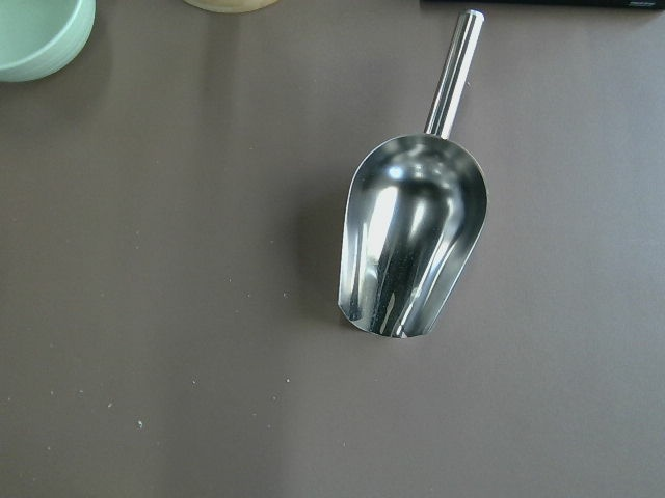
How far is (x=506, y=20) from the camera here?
1.293 ft

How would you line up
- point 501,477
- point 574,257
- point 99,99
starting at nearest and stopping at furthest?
point 501,477
point 574,257
point 99,99

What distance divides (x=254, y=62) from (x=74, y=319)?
24.7cm

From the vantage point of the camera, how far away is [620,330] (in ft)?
1.164

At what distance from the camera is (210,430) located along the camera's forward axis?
0.351 m

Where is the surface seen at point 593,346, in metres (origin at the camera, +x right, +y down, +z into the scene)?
(0.192, 0.073, 0.354)

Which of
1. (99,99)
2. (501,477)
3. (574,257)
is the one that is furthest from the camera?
(99,99)

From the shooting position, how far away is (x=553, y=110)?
38.1cm

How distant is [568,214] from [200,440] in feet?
1.065

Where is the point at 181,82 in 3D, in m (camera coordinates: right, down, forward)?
(-0.125, -0.135, 0.392)

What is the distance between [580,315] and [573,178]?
0.105 metres

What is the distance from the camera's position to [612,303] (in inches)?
14.09

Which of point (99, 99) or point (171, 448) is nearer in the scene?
point (171, 448)

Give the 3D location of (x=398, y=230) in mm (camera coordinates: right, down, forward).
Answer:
(48, -12, 354)

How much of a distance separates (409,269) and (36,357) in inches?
11.33

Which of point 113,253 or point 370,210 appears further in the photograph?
point 113,253

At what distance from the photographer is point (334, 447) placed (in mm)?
348

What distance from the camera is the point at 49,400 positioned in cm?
35.7

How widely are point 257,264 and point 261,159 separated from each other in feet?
0.275

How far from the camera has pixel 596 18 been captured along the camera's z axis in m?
0.392

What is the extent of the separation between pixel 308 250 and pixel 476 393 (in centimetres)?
16.3

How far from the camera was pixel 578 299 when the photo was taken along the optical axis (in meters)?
0.359
